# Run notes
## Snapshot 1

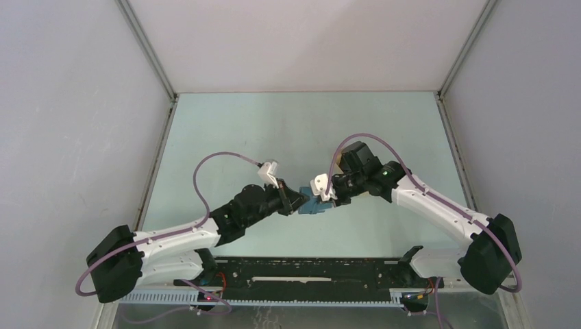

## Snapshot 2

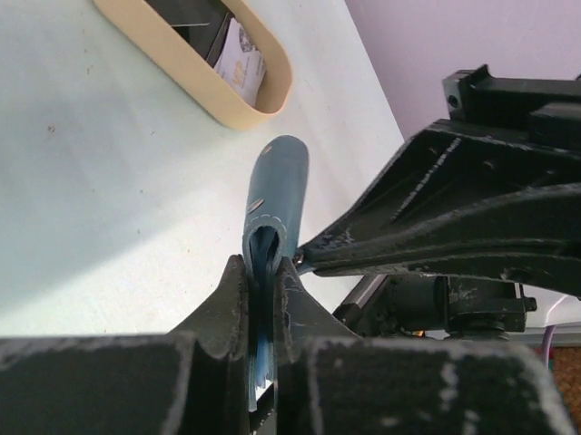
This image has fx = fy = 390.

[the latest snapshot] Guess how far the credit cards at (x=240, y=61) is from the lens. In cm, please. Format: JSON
{"answer_cm": 35.4}
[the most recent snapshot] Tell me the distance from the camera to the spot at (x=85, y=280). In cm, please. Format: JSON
{"answer_cm": 23.6}
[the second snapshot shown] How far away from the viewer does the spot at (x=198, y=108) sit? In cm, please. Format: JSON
{"answer_cm": 34.0}
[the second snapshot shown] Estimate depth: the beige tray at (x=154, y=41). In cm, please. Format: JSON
{"answer_cm": 29.1}
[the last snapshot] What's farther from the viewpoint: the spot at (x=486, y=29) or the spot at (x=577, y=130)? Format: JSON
{"answer": "spot at (x=486, y=29)"}
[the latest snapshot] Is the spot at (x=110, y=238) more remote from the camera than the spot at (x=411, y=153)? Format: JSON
{"answer": true}
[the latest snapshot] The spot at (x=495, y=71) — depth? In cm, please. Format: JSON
{"answer_cm": 61.1}
